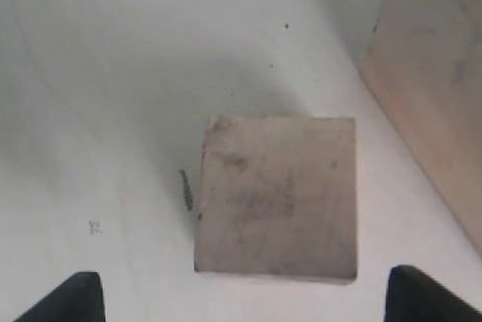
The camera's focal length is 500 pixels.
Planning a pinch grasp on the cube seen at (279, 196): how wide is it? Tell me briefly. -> I'd say 38mm.
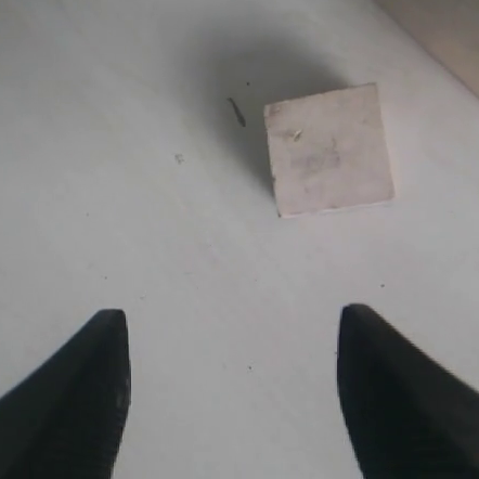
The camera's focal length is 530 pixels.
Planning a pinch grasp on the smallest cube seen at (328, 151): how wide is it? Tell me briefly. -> I'd say 39mm.
